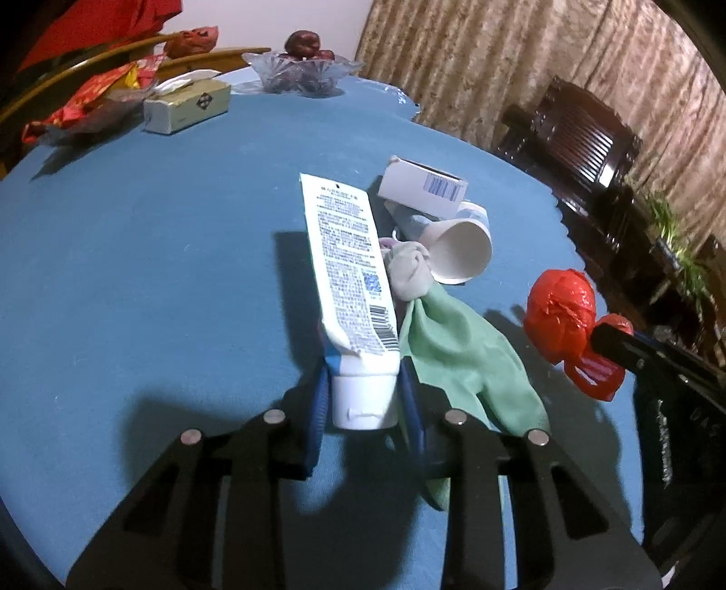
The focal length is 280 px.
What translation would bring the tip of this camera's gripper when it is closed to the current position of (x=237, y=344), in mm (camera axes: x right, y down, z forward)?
(-66, -11, 2)

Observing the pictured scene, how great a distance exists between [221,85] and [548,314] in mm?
483

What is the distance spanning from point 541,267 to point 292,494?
0.939 ft

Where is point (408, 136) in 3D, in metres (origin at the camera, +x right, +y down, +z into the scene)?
(0.063, -0.239, 0.362)

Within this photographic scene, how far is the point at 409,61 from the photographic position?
157.1 centimetres

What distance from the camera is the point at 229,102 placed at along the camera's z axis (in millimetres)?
320

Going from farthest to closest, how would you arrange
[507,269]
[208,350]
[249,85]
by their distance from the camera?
[249,85] → [507,269] → [208,350]

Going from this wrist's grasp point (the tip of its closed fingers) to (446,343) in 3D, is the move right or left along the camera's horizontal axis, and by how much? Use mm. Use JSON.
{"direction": "right", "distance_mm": 40}

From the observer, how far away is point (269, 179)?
0.228 metres

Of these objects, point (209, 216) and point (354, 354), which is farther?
point (209, 216)

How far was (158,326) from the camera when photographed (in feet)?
0.407

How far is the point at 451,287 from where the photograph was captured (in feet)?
0.633

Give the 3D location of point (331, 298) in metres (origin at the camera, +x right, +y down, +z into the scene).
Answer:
(-0.014, 0.000, 0.116)

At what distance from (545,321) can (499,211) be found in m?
0.204

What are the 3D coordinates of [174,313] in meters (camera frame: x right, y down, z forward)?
(-0.109, 0.009, 0.132)

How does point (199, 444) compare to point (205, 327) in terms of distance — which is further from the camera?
point (205, 327)

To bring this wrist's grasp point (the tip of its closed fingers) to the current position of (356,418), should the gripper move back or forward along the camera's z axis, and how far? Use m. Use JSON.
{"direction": "back", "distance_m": 0.028}

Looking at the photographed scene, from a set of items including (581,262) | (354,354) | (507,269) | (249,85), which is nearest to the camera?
(354,354)

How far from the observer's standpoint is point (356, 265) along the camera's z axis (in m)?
0.131

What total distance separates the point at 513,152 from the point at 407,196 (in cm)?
122.5

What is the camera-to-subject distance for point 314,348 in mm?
142

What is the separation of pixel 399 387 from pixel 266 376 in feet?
0.215

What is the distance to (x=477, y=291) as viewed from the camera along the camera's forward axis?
198mm

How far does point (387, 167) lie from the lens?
0.166m

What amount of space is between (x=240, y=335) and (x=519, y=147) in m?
1.370

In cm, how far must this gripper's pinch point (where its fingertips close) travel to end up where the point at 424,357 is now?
3.0

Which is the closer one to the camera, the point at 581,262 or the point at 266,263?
the point at 266,263
